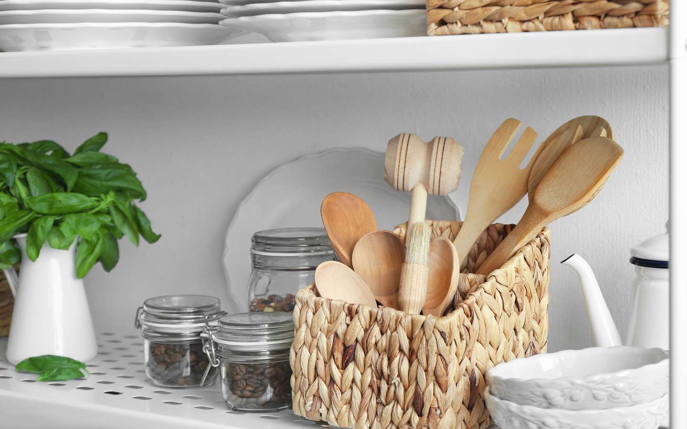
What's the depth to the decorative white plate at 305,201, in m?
1.42 metres
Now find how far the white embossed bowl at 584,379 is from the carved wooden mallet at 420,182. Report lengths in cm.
30 centimetres
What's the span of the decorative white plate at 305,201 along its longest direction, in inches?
11 inches
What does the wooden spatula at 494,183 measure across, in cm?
6 centimetres
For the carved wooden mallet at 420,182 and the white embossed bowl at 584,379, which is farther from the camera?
The carved wooden mallet
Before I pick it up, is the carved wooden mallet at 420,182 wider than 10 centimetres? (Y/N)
N
